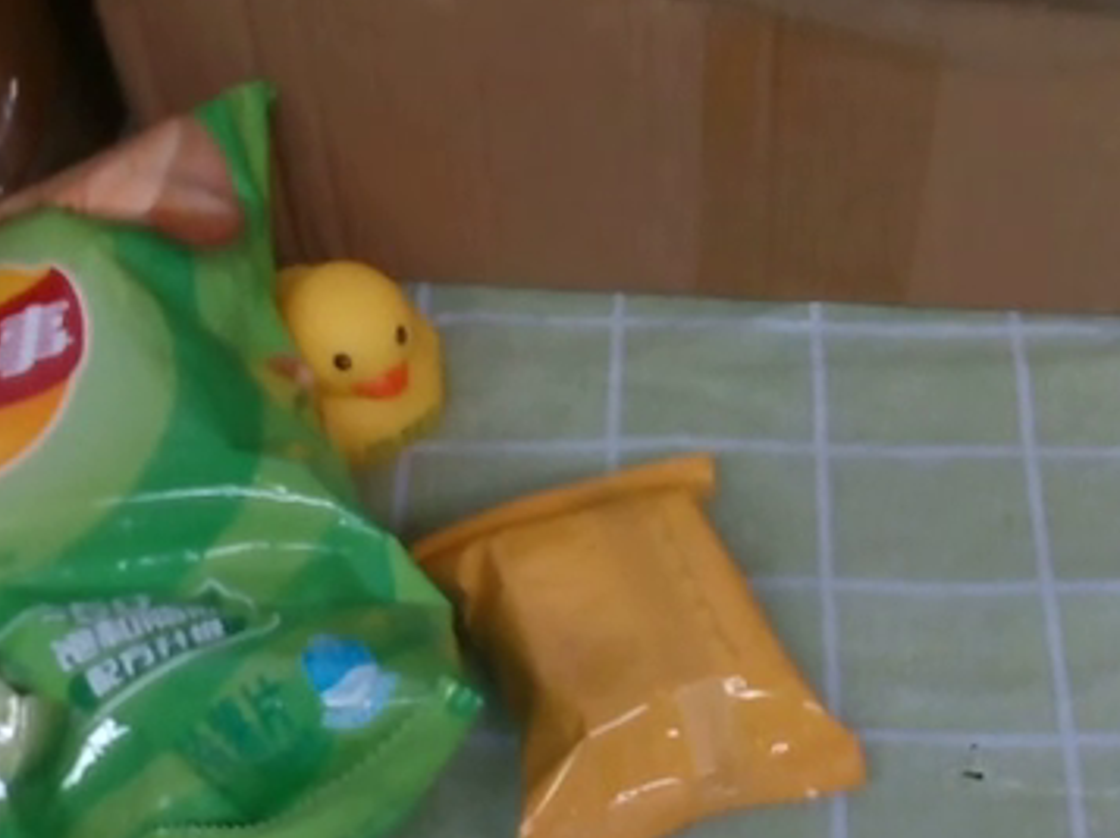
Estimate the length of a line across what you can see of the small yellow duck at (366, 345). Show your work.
Real span: about 4.2 cm
Opposite edges: (336, 260), (400, 441)
Span in pixels = sqrt((400 - 336)^2 + (441 - 260)^2) = 192 px
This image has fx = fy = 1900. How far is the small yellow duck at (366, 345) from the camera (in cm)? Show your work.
Depth = focal length * real span / span in pixels = 1900 * 4.2 / 192 = 41.6 cm
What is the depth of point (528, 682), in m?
0.373
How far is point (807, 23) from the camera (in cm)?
39.3
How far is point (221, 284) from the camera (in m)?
0.380
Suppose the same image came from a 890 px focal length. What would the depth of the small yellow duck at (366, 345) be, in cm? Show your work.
Depth = focal length * real span / span in pixels = 890 * 4.2 / 192 = 19.5 cm
